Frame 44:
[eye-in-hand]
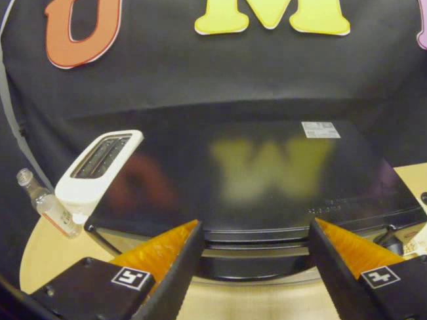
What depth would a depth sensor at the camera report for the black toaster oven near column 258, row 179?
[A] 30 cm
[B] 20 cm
[B] 20 cm

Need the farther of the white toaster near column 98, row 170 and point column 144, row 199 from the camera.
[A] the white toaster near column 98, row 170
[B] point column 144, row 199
[A] the white toaster near column 98, row 170

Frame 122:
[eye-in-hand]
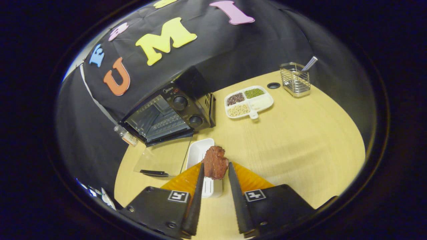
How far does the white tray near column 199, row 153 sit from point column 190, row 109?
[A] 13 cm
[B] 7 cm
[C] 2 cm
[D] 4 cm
[A] 13 cm

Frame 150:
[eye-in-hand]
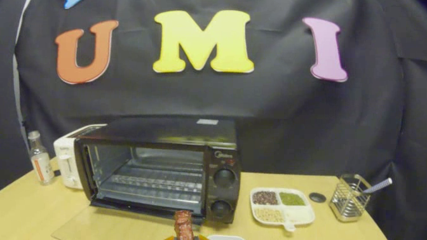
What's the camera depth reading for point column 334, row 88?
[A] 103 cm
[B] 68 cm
[B] 68 cm

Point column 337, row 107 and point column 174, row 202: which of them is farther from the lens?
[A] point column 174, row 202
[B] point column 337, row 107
[B] point column 337, row 107

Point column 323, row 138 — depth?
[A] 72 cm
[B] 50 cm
[A] 72 cm

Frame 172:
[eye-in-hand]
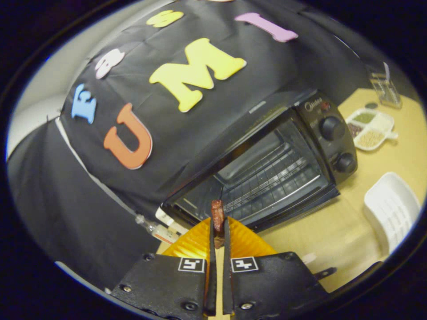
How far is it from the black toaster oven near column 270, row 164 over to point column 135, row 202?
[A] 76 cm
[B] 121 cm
[A] 76 cm

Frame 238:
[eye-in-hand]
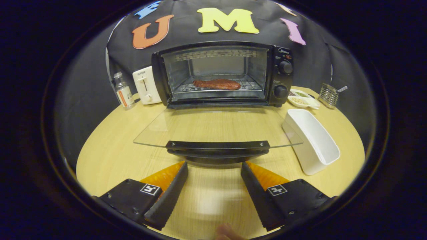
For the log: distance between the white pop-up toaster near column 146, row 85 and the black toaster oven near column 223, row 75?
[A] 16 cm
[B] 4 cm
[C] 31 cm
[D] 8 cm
[C] 31 cm

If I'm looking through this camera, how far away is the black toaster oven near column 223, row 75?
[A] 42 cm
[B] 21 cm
[A] 42 cm

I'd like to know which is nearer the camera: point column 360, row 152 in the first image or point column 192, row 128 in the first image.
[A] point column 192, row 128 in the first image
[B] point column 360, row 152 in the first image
[B] point column 360, row 152 in the first image

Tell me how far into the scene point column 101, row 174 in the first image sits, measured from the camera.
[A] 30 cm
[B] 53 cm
[A] 30 cm

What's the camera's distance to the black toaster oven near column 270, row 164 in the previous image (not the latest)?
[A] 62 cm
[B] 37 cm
[B] 37 cm

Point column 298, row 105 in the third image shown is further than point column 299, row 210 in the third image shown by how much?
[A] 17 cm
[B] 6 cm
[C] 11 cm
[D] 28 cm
[D] 28 cm

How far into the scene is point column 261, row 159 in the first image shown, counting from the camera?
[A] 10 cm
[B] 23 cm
[B] 23 cm

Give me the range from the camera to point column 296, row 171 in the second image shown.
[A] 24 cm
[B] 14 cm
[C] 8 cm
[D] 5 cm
[B] 14 cm

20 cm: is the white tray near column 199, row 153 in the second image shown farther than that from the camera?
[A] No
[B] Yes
[B] Yes

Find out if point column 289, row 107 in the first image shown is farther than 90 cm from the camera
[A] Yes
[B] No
[B] No

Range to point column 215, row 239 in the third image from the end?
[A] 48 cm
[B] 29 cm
[B] 29 cm

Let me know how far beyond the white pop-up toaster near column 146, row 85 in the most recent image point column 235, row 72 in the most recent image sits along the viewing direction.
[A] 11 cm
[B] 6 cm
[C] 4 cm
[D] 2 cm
[A] 11 cm

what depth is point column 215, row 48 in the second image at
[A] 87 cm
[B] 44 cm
[B] 44 cm

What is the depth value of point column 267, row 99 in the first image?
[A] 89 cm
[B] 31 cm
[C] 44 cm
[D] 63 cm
[C] 44 cm

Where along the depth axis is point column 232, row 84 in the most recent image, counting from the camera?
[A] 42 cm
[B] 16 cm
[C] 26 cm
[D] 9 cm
[C] 26 cm

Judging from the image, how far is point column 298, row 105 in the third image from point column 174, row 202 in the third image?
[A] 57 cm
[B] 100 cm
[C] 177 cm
[A] 57 cm

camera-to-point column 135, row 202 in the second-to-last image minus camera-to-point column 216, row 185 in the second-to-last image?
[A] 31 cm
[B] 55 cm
[A] 31 cm

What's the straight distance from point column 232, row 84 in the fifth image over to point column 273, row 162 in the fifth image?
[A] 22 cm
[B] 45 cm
[A] 22 cm

